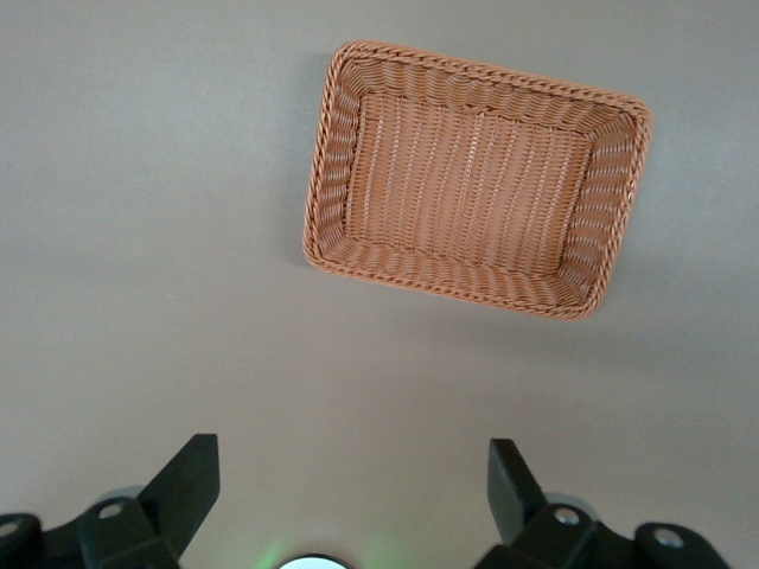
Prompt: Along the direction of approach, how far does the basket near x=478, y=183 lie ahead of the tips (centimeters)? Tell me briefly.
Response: Along the tool axis, the basket near x=478, y=183 sits beyond the tool tip by 40.0cm.

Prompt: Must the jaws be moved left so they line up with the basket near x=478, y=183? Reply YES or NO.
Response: NO.

